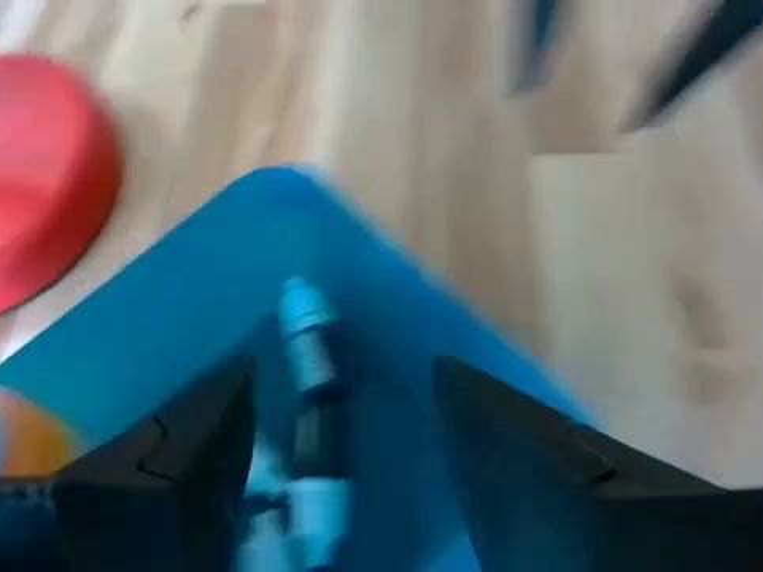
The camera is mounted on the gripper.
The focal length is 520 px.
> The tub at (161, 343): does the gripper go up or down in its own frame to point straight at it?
To aim directly at the tub at (161, 343), the end effector must shift, in its own frame, down.
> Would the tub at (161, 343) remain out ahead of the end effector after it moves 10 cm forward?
No.
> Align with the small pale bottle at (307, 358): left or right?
From what I can see, left.
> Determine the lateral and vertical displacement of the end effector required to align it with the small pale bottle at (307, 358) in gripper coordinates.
It's 1.0 cm to the left and 3.1 cm down.
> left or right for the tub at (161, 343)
Left!
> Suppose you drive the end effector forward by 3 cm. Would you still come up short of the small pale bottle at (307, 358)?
Yes.
